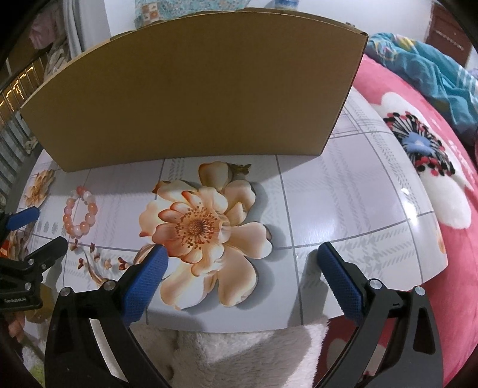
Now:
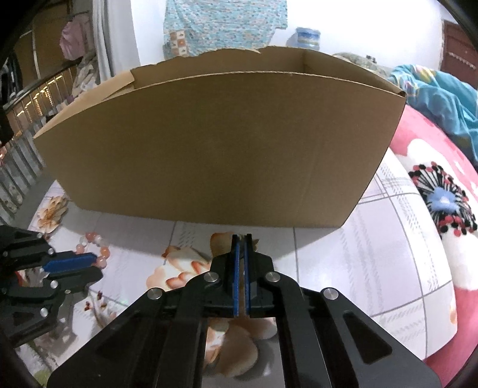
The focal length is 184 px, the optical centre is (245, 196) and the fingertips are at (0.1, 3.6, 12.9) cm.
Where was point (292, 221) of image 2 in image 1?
[273, 149]
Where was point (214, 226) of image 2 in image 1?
[201, 158]
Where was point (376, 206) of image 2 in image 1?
[352, 140]
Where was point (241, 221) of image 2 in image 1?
[225, 152]
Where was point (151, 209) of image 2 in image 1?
[138, 151]
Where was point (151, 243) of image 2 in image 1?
[141, 183]
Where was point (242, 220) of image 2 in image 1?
[226, 151]
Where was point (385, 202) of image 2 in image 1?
[360, 137]
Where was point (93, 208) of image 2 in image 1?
[81, 167]
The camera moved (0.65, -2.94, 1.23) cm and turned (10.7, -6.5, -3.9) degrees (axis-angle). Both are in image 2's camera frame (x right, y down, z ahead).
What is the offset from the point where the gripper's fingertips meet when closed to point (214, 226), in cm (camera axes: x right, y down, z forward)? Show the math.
In image 1: (201, 158)
Lens distortion: small
Without the rotation = (201, 158) rotated by (-10.7, 6.5, 3.9) degrees = (225, 191)
Shift in y = 191 − 226 = -35 px
Pixels from centre = 191 − 196 = -5 px
Depth = (focal length × move down − pixels from centre × move ahead) / shift = (184 × (-2.94) − (-5) × 1.23) / (-35) = (-540.96 − (-6.15)) / (-35) = -534.81 / (-35) = 15.3 cm
Right of the camera = (x − centre x) × depth / focal length = (214 − 245) × 15.3 / 184 = -2.6 cm
Down from the camera = (y − centre y) × depth / focal length = (226 − 196) × 15.3 / 184 = 2.5 cm
From the fingertips = (right, down, depth) − fingertips = (-2.6, 2.5, 15.3) − (0.1, 3.6, 12.9) = (-2.7, -1.1, 2.4) cm
Is that point where the fingertips would close? no
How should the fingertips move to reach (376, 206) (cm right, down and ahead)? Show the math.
In image 1: (352, 140)
Lens distortion: too large to triangulate
Estimated depth ≈ 13.6 cm
Right of the camera ≈ 12.0 cm
Down from the camera ≈ 0.9 cm
From the fingertips = (right, down, depth) − fingertips = (12.0, 0.9, 13.6) − (0.1, 3.6, 12.9) = (11.9, -2.7, 0.7) cm
Is that point where the fingertips would close? no
